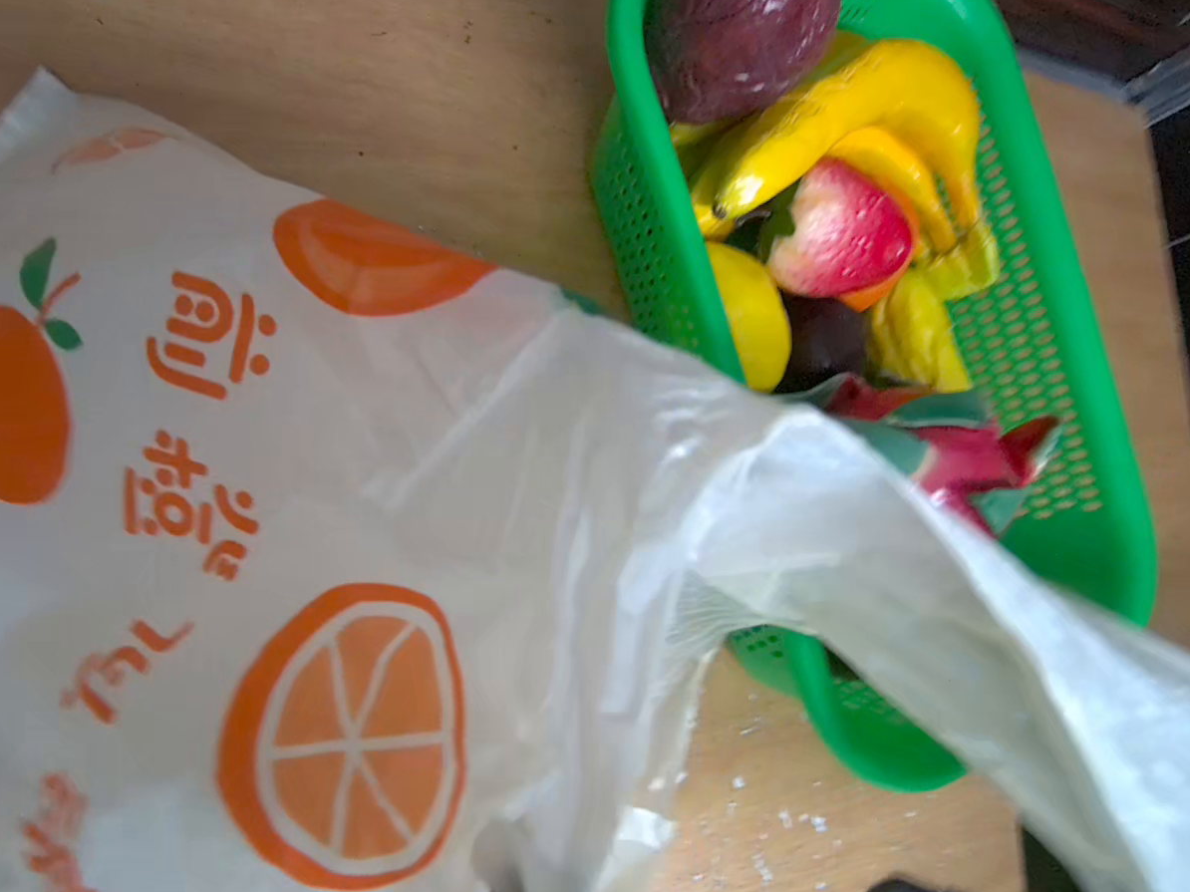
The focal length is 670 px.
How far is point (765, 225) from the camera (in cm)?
33.2
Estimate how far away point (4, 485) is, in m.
0.141
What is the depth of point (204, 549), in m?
0.141
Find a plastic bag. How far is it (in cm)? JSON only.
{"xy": [156, 489], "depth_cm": 14.2}
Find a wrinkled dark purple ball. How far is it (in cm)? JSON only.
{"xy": [741, 20], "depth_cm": 25.5}
